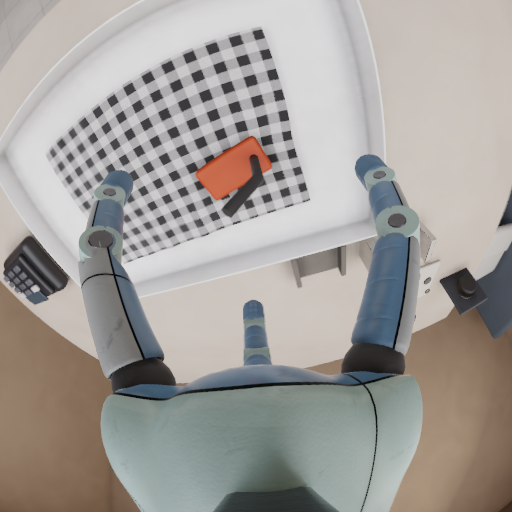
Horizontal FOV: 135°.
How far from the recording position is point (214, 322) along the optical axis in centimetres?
53.9

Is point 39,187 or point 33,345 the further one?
point 33,345

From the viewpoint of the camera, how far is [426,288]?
0.515 metres

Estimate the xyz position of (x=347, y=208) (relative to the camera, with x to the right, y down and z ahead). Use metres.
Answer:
(0.150, -0.078, 0.331)

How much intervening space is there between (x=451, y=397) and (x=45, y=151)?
8.217ft

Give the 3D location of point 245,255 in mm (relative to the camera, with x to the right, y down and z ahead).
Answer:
(-18, -1, 369)

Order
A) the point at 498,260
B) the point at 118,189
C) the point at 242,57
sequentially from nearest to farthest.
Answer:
the point at 118,189
the point at 242,57
the point at 498,260

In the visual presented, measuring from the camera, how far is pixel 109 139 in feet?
0.721

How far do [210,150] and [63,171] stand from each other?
9.76 inches

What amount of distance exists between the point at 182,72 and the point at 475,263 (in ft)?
3.109

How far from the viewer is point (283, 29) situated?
15.3 centimetres

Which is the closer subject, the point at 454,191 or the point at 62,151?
the point at 62,151

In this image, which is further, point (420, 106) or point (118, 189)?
point (420, 106)

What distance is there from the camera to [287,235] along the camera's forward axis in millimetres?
361

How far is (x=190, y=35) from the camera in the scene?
150 mm

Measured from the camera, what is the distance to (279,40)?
0.163 metres

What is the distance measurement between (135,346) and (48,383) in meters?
2.485

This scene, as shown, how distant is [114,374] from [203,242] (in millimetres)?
324

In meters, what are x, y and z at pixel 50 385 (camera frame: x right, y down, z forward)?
(-1.937, 1.221, 1.124)

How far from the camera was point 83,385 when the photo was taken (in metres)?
1.508

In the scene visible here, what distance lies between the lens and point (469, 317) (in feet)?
4.480

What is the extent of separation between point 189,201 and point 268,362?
0.828 ft

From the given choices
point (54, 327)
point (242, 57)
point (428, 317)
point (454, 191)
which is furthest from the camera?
point (428, 317)
